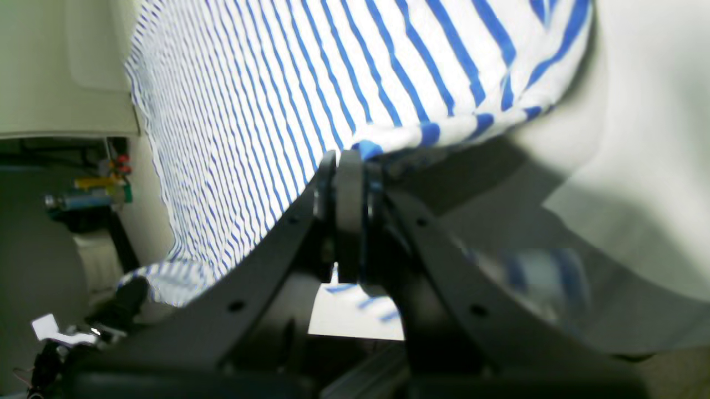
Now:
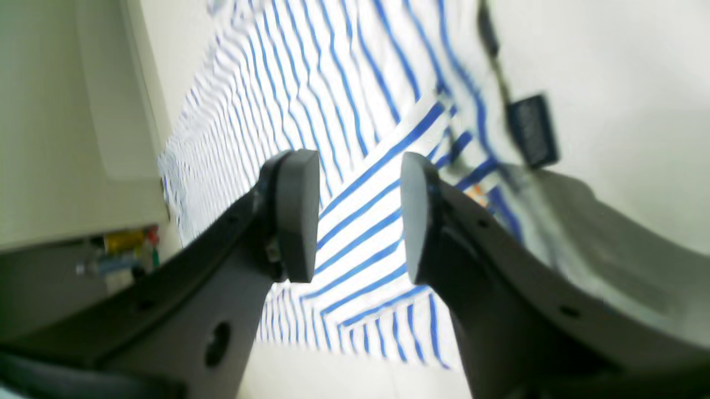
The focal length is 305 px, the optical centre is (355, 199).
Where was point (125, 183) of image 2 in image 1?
[91, 89]
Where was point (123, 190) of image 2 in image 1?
[89, 96]
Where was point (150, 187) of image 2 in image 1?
[118, 97]
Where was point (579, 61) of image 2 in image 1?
out of view
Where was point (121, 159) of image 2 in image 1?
[87, 65]
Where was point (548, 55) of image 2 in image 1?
out of view
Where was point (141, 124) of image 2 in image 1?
[109, 34]
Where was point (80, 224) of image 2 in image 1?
[42, 123]
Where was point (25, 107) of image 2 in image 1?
out of view
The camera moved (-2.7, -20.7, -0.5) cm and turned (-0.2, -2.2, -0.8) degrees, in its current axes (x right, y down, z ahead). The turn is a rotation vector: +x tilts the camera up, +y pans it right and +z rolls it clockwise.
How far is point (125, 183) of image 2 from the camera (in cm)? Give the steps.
Same point in image 1: (91, 89)
Lens distortion: small
Corrected for the turn = (91, 89) rotated by (0.2, 2.2, 0.8) degrees = (112, 88)
Disparity in y = 88 - 183 = -95 px
Pixels from centre = 88 - 199 = -111 px
Depth = (focal length * move down - pixels from centre * move ahead) / disparity = (305 * (-20.7) - (-111) * (-0.5)) / (-95) = (-6313.5 - 55.5) / (-95) = -6369 / (-95) = 67.0 cm
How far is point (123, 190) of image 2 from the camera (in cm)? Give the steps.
Same point in image 1: (89, 96)
Lens distortion: small
Corrected for the turn = (89, 96) rotated by (0.2, 2.2, 0.8) degrees = (110, 95)
Disparity in y = 95 - 190 = -95 px
Pixels from centre = 95 - 199 = -104 px
Depth = (focal length * move down - pixels from centre * move ahead) / disparity = (305 * (-20.7) - (-104) * (-0.5)) / (-95) = (-6313.5 - 52) / (-95) = -6365.5 / (-95) = 67.0 cm
